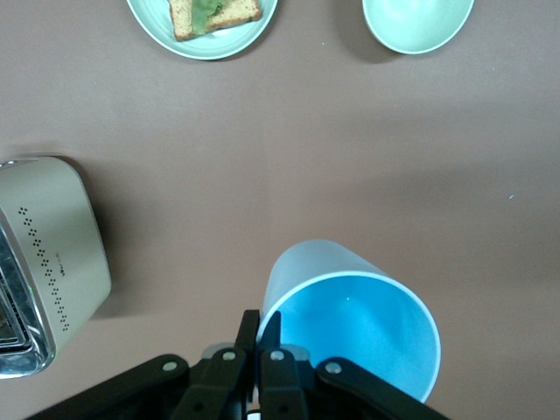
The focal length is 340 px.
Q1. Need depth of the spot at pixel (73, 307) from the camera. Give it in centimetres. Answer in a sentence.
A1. I'd estimate 44.9 centimeters.

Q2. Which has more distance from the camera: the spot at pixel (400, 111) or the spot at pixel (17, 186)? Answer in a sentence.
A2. The farther one is the spot at pixel (400, 111).

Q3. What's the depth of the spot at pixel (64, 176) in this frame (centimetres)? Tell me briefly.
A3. Roughly 47.1 centimeters from the viewpoint.

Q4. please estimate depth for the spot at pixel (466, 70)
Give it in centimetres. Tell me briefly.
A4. Roughly 47.9 centimeters from the viewpoint.

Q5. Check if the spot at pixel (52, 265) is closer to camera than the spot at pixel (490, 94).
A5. Yep.

